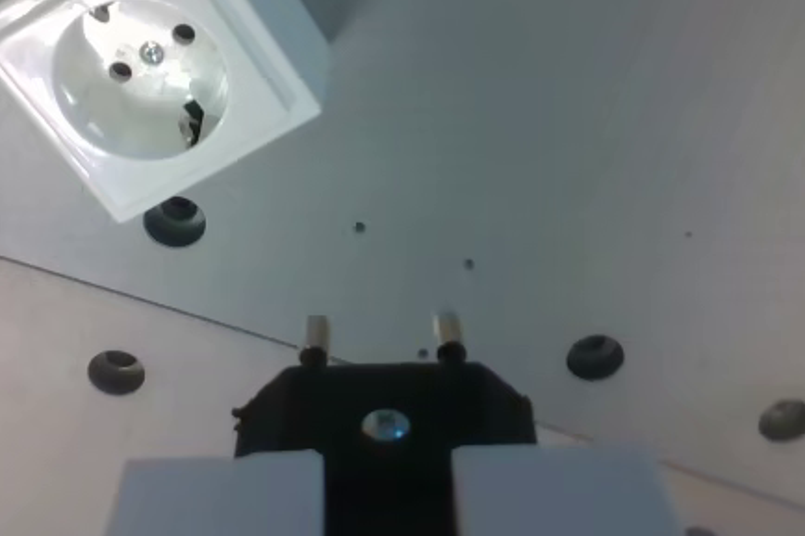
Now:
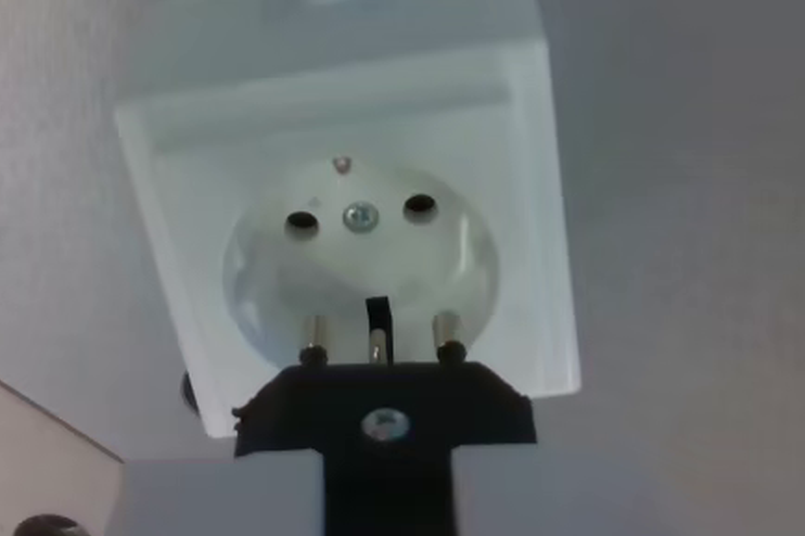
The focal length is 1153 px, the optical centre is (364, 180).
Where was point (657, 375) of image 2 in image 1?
[450, 108]
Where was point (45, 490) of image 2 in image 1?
[93, 335]
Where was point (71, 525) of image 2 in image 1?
[128, 363]
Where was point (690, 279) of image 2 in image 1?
[435, 31]
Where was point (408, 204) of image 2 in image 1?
[183, 36]
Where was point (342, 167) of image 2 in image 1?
[105, 19]
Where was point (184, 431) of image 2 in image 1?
[161, 261]
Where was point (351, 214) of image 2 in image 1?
[147, 53]
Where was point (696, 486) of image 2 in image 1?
[522, 181]
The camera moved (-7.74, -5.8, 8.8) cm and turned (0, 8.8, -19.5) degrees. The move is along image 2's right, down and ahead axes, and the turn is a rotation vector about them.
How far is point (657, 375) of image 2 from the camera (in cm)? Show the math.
Match in image 1: (450, 108)
Lens distortion: small
Corrected for the turn = (450, 108) rotated by (0, -8.8, 19.5) degrees = (295, 111)
Parallax in x = 295 - 657 = -362 px
Pixels from centre = 295 - 364 = -69 px
Depth = (focal length * move right - pixels from centre * move ahead) / parallax = (1153 * (-7.74) - (-69) * 8.8) / (-362) = (-8924.22 - (-607.2)) / (-362) = -8317.02 / (-362) = 23.0 cm
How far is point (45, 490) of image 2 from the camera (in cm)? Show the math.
Match in image 1: (93, 335)
Lens distortion: small
Corrected for the turn = (93, 335) rotated by (0, -8.8, 19.5) degrees = (-138, 208)
Parallax in y = 208 - 490 = -282 px
Pixels from centre = 208 - 180 = 28 px
Depth = (focal length * move down - pixels from centre * move ahead) / parallax = (1153 * (-5.8) - 28 * 8.8) / (-282) = (-6687.4 - 246.4) / (-282) = -6933.8 / (-282) = 24.6 cm
